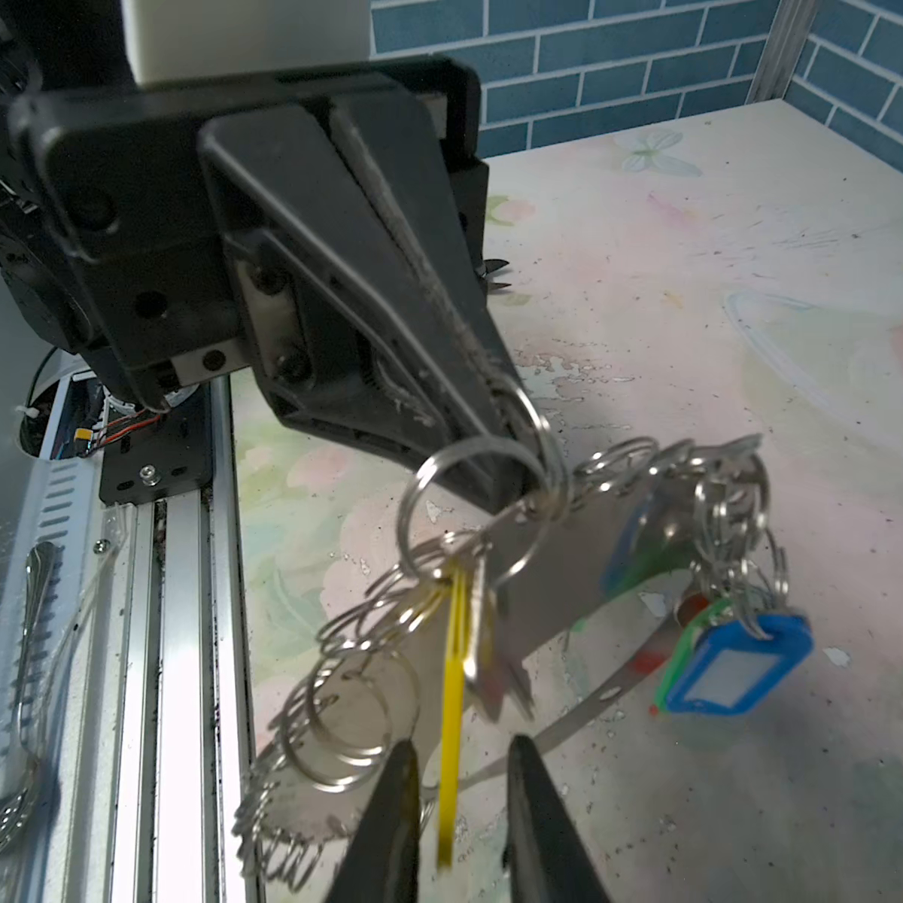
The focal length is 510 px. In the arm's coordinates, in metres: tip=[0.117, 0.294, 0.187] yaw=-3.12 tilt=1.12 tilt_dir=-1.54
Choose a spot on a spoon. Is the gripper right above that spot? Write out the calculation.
Spoon: at (4, 801)
Going straight down, the gripper lands at: (465, 838)
Gap right in the image ≈ -0.212 m
Gap up in the image ≈ 0.016 m
Image right, in the arm's axes = (cos(yaw), sin(yaw)) = (cos(-3.12), sin(-3.12)) = (-1.000, -0.022)
Image up, in the arm's axes = (-sin(yaw), cos(yaw)) = (0.022, -1.000)
Move = gap right · image right + gap up · image up = -0.212 · (-1.000, -0.022) + 0.016 · (0.022, -1.000) = (0.212, -0.011) m
Goal = tip + move = (0.117, 0.294) + (0.212, -0.011) = (0.329, 0.283) m
Distance to move = √(0.212² + (-0.011)²) = 0.212 m
Lined up (within 0.02 m)? 0.212 ≥ 0.02, so no
